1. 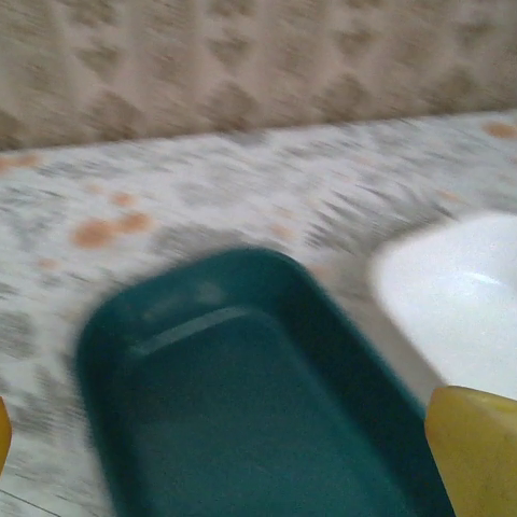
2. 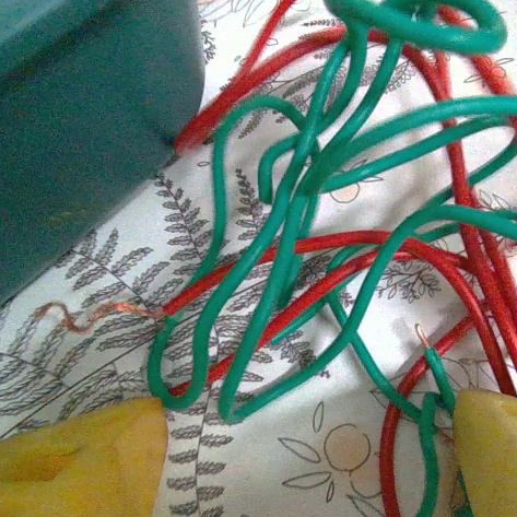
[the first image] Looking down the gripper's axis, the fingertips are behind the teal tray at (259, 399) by 148 mm.
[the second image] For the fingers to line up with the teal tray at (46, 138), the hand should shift 45 mm left.
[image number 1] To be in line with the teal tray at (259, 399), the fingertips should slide 33 mm right.
